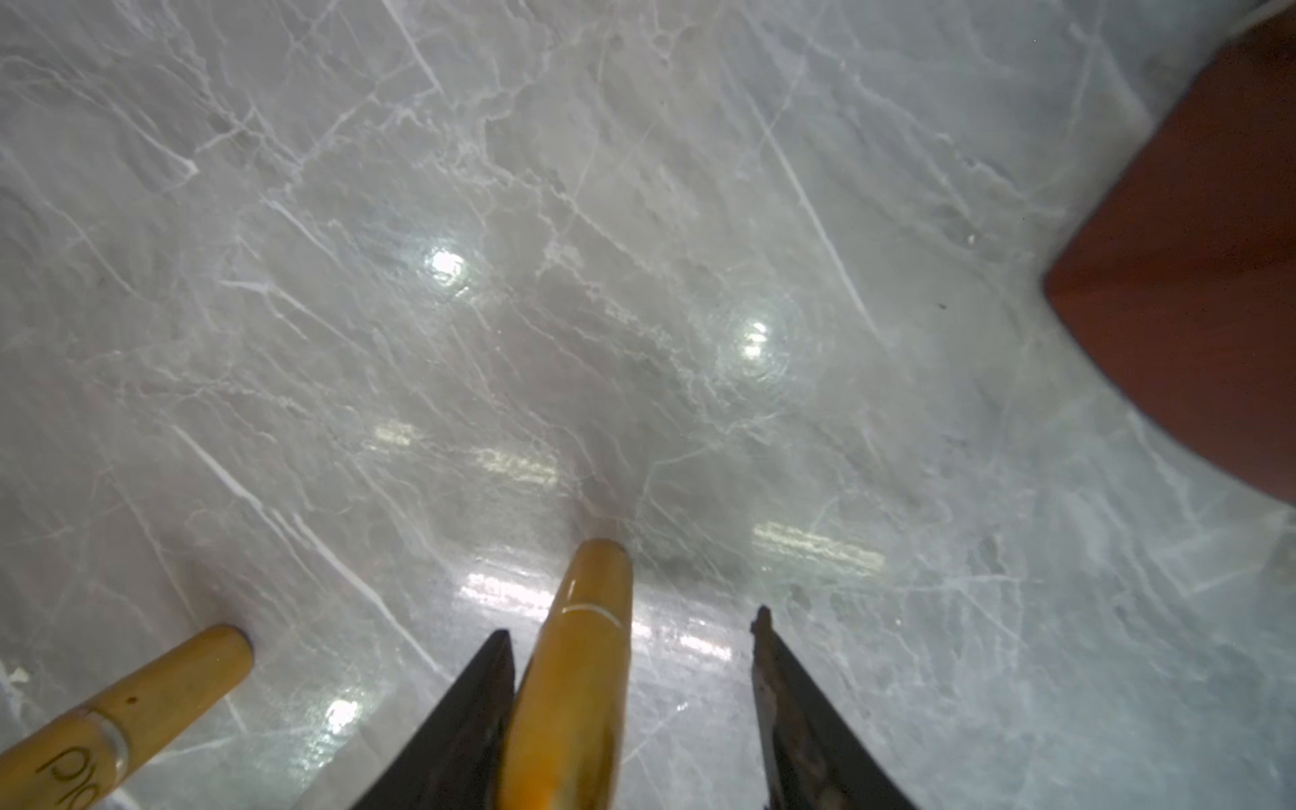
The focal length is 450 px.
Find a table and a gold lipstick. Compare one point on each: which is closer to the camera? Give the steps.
Table: pixel (632, 281), depth: about 11.8 cm
Gold lipstick: pixel (574, 667), depth: about 7.6 cm
Depths: 7.6 < 11.8
Closer: gold lipstick
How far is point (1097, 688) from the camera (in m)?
0.122
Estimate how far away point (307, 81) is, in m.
0.117
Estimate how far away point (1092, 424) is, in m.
0.116
